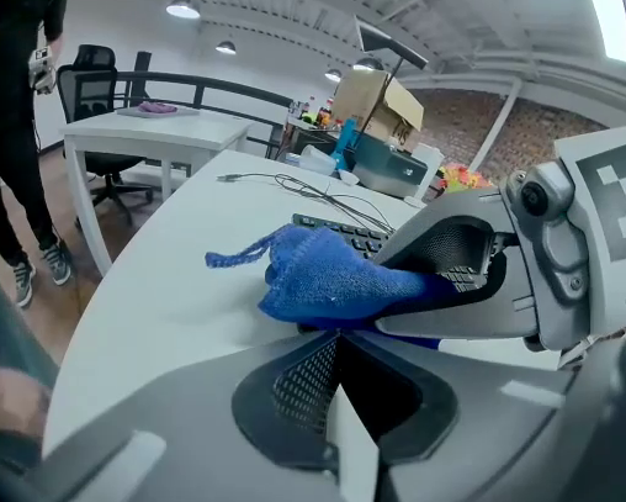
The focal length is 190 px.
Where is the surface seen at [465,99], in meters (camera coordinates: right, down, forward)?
(2.152, -2.227, 1.682)

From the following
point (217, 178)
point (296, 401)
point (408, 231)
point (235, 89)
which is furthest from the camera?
point (235, 89)

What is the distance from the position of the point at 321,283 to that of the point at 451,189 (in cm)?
43.3

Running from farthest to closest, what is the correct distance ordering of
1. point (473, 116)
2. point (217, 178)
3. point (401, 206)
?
point (473, 116) > point (401, 206) > point (217, 178)

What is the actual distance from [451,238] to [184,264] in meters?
0.206

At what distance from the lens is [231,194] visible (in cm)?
24.4

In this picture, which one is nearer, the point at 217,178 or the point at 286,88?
the point at 217,178

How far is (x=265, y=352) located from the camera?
78mm

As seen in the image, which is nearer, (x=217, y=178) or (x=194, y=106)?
(x=217, y=178)

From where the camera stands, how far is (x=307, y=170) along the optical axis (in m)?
0.449

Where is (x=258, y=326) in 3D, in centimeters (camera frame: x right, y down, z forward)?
(-3.8, 5.2, 12.4)

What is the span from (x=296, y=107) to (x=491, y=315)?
4.698ft

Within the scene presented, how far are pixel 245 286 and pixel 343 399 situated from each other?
107 mm

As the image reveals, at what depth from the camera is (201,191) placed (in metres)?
0.226

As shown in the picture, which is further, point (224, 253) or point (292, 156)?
point (292, 156)

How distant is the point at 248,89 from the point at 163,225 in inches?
61.91

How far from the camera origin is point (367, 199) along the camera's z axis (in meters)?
0.431

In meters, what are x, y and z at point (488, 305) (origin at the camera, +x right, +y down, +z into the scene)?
(0.090, 0.030, 0.071)

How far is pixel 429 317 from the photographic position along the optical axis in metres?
0.089

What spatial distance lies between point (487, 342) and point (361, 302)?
0.229 metres

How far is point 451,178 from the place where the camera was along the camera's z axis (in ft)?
1.108

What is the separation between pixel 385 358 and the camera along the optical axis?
0.230 ft

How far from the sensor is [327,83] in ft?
10.866
